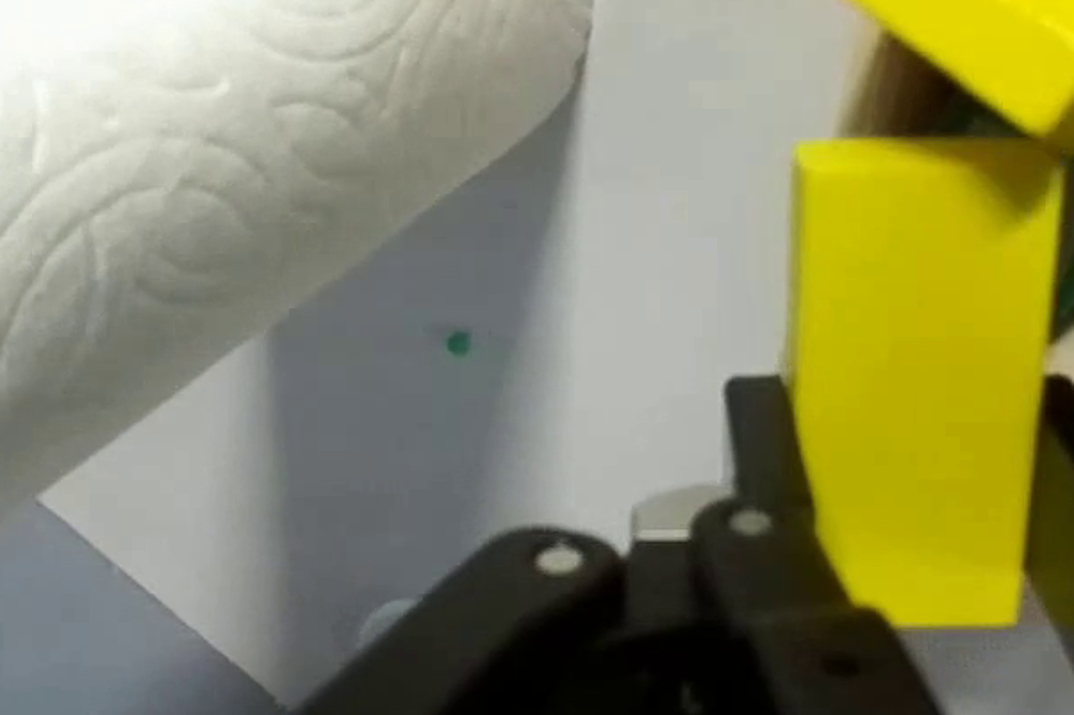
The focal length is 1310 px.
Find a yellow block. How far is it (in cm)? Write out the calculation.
Pixel: (919, 366)
Endpoints: (919, 627), (931, 140)
Size in the image = sqrt((931 - 919)**2 + (627 - 140)**2) = 487 px
Actual size ~ 6.4 cm
Distance from the camera = focal length * actual size / size in the image = 1310 * 6.4 / 487 = 17.2 cm
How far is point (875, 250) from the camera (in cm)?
15.7
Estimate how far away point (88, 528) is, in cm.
45.7
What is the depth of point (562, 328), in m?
0.30
